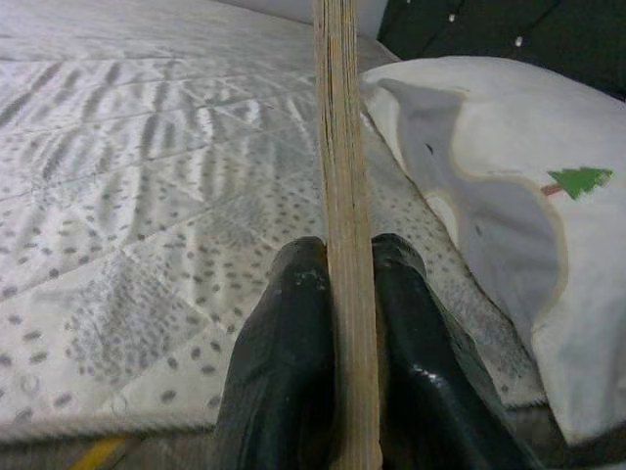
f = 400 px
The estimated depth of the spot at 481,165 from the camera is 0.42 meters.
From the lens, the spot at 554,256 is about 0.32 meters away.
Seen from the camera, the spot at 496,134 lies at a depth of 0.43 meters.
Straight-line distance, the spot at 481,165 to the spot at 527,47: 0.50 meters.
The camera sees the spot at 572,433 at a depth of 0.28 meters.
